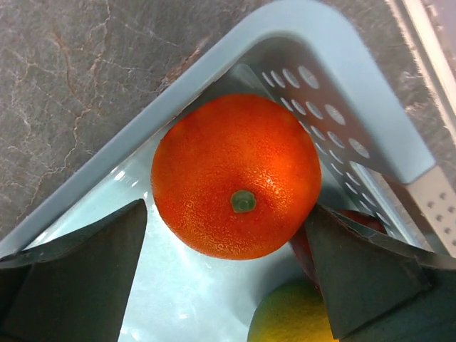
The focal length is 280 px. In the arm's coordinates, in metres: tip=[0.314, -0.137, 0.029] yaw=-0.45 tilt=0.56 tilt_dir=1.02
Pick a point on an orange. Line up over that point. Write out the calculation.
Orange: pixel (236, 174)
Spot straight below the gripper: (224, 203)
Error right in the image ≈ 0.003 m
Error up in the image ≈ 0.029 m
Image right, in the arm's axes = (cos(yaw), sin(yaw)) = (cos(-0.45), sin(-0.45)) = (0.900, -0.435)
Image up, in the arm's axes = (-sin(yaw), cos(yaw)) = (0.435, 0.900)
Move = error right * image right + error up * image up = 0.003 * (0.900, -0.435) + 0.029 * (0.435, 0.900) = (0.015, 0.025) m
New position = tip + move = (0.314, -0.137) + (0.015, 0.025) = (0.329, -0.112) m
Distance to move = sqrt(0.015^2 + 0.025^2) = 0.029 m
Lined up to begin with (within 0.02 m)? 0.029 >= 0.02, so no
